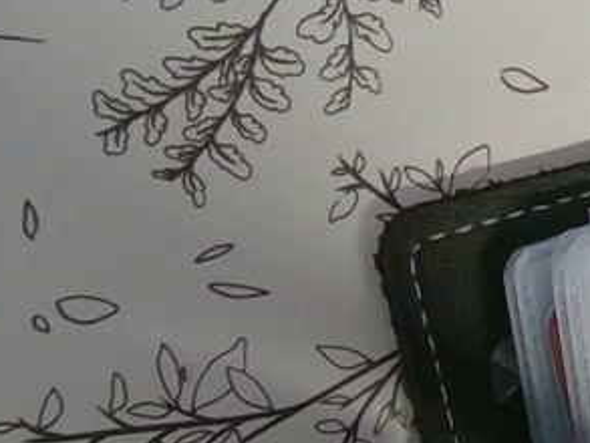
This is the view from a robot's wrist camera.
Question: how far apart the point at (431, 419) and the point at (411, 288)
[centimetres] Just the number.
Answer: 1.5

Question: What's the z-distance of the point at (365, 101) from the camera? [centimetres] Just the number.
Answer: 9.1

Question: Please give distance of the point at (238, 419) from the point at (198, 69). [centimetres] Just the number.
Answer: 3.6

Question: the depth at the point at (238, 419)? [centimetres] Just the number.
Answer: 9.4

